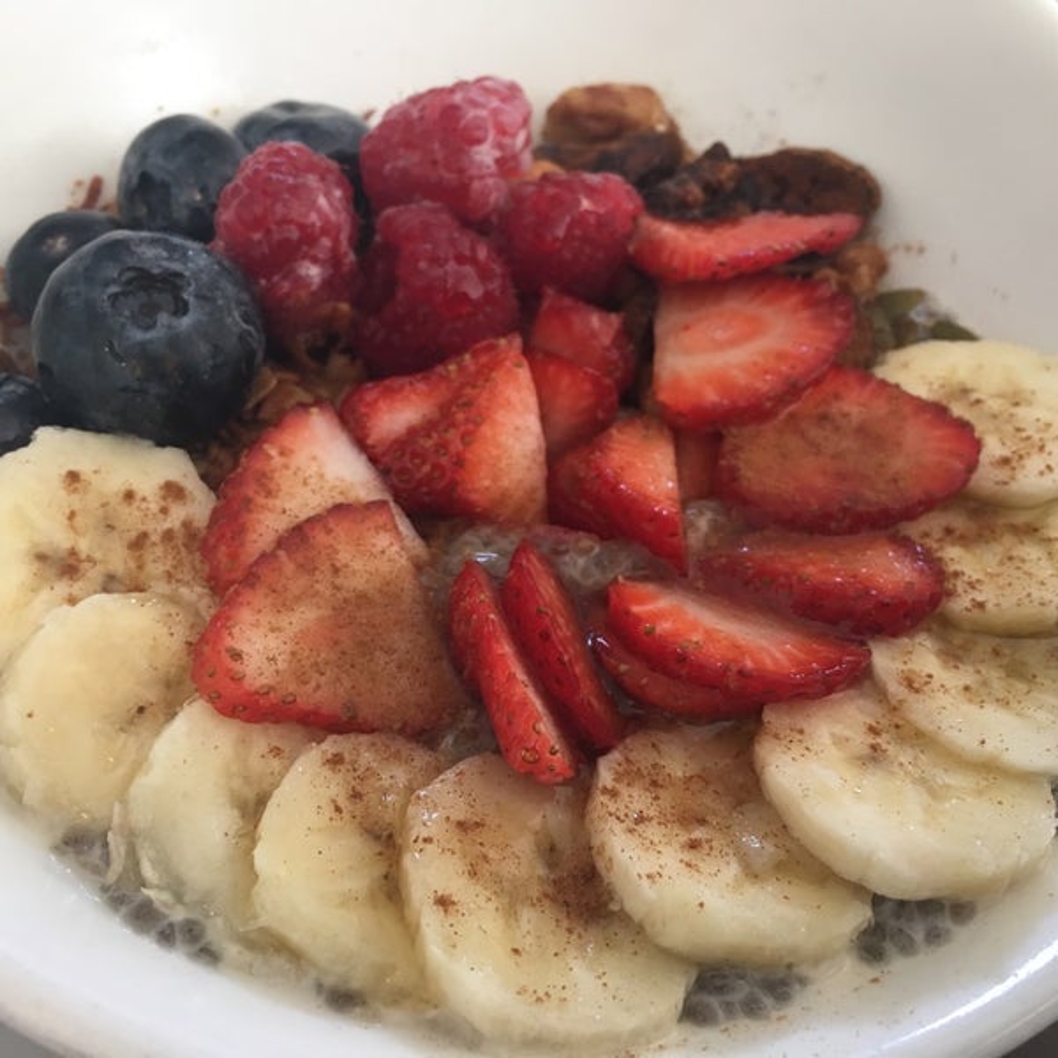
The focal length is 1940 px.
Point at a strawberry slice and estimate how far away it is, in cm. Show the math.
Position in the image: (330, 632)
Opposite edges: (200, 639), (436, 632)
Size in the image = √((436 − 200)² + (639 − 632)²) = 236 px
Physical size ≈ 2.2 cm
Depth = focal length × physical size / size in the image = 1940 × 2.2 / 236 = 18.1 cm
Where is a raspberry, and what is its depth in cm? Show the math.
Position in the image: (293, 240)
Opposite edges: (270, 143), (314, 344)
Size in the image = √((314 − 270)² + (344 − 143)²) = 206 px
Physical size ≈ 2.2 cm
Depth = focal length × physical size / size in the image = 1940 × 2.2 / 206 = 20.7 cm
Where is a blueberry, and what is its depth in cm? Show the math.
Position in the image: (147, 337)
Opposite edges: (32, 321), (261, 355)
Size in the image = √((261 − 32)² + (355 − 321)²) = 232 px
Physical size ≈ 2.3 cm
Depth = focal length × physical size / size in the image = 1940 × 2.3 / 232 = 19.2 cm
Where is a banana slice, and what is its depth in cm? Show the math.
Position in the image: (529, 917)
Opposite edges: (427, 787), (628, 1044)
Size in the image = √((628 − 427)² + (1044 − 787)²) = 326 px
Physical size ≈ 2.8 cm
Depth = focal length × physical size / size in the image = 1940 × 2.8 / 326 = 16.7 cm
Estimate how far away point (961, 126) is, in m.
0.233
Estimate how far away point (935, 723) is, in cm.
17.4
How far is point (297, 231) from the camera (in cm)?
20.7
